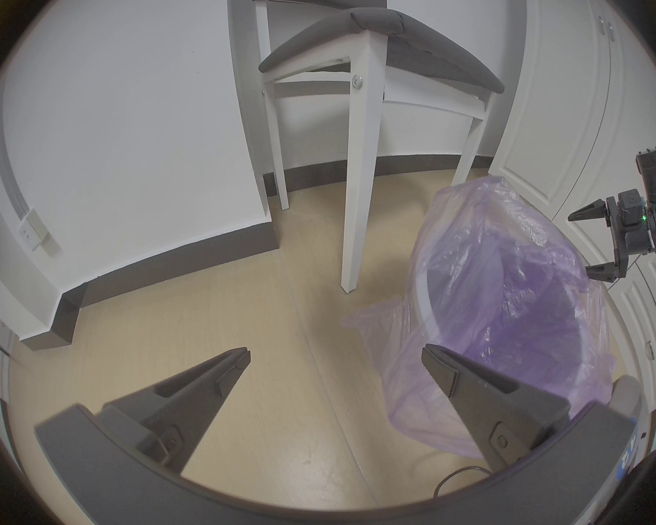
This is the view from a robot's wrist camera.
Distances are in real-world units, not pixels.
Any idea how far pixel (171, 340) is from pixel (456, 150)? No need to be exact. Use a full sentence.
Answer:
The distance of pixel (171, 340) from pixel (456, 150) is about 1.41 m.
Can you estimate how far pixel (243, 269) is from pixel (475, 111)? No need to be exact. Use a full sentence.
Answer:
The actual distance between pixel (475, 111) and pixel (243, 269) is close to 0.62 m.
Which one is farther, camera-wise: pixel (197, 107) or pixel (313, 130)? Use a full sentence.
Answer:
Ranking pixel (197, 107) and pixel (313, 130) by depth, the farther comes out as pixel (313, 130).
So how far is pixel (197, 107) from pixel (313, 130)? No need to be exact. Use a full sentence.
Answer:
The actual distance between pixel (197, 107) and pixel (313, 130) is close to 0.42 m.
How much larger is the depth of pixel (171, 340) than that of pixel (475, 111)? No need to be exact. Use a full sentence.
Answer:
The distance from the camera to pixel (171, 340) exceeds that to pixel (475, 111) by 0.10 m.
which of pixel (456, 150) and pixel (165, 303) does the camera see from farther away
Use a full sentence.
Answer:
Between pixel (456, 150) and pixel (165, 303), the object deeper in the scene is pixel (456, 150).
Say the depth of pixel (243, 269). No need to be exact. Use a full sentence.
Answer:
In this image, the depth of pixel (243, 269) is roughly 0.46 m.
